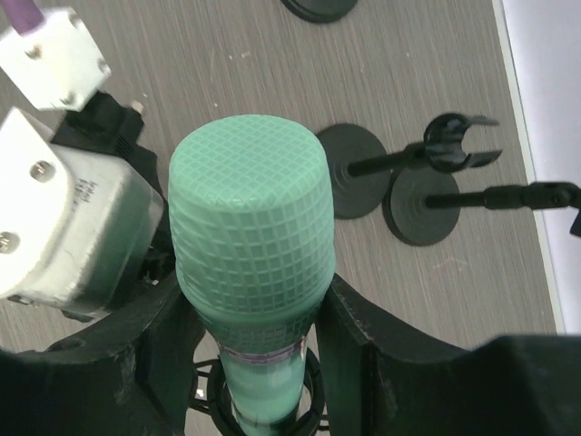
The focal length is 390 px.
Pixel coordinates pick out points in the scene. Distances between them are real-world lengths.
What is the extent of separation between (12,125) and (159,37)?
1.113ft

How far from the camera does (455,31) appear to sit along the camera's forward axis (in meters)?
0.53

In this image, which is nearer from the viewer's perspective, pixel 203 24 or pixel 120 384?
pixel 120 384

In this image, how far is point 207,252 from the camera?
9.0 centimetres

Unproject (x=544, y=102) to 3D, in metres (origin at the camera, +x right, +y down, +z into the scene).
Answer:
(0.351, -0.161, 0.565)

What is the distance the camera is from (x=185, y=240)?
0.09 m

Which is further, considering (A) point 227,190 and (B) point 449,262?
(B) point 449,262

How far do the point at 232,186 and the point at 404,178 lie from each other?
42.8cm

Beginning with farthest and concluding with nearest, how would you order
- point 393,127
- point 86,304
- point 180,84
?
point 393,127
point 180,84
point 86,304

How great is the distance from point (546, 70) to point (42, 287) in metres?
0.65

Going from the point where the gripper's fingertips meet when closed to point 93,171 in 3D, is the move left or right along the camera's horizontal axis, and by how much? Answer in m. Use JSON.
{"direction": "left", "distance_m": 0.039}

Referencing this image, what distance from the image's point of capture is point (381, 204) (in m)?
0.49

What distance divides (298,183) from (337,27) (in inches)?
17.44

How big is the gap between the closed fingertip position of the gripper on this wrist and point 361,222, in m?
0.34

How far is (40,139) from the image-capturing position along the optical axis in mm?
101

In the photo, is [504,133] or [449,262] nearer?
[449,262]

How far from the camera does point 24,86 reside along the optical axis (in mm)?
92

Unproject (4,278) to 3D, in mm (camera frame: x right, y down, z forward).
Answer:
(-69, 14, 89)

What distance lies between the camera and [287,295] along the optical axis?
100mm

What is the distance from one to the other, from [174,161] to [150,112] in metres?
0.34

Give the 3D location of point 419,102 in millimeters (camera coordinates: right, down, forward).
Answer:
(163, -147, 509)

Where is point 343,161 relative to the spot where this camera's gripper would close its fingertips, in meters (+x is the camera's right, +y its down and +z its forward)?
(0.072, -0.084, 0.300)

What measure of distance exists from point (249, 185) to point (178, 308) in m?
0.04

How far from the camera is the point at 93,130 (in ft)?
0.35

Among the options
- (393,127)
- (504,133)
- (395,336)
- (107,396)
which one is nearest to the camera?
(107,396)

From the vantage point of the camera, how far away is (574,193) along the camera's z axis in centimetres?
33.0

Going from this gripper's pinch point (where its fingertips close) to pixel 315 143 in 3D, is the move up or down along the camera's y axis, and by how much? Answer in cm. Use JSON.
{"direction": "up", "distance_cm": 3.7}
